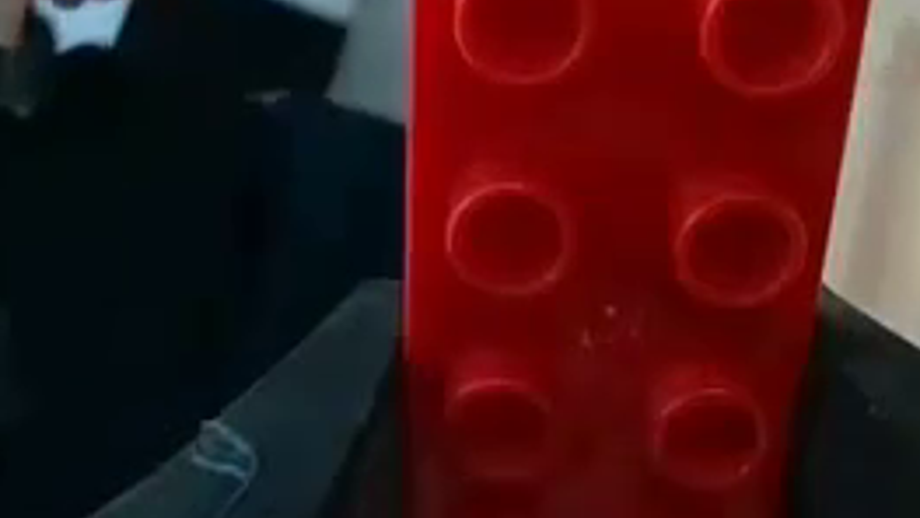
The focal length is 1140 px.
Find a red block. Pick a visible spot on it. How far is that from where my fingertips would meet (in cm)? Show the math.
Where the fingertips would meet: pixel (606, 338), depth ≈ 10.9 cm
Red block: pixel (620, 225), depth ≈ 8.2 cm
Forward = object depth - fingertip depth = 8.2 - 10.9 = -2.7 cm
Right of the fingertips ≈ -0.2 cm
Down from the fingertips ≈ -1.3 cm
Distance = √(forward² + right² + down²) = √((-2.7)² + (-0.2)² + (-1.3)²) = 3.0 cm
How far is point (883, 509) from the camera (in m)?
0.08
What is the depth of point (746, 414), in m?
0.08
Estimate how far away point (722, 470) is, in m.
0.09
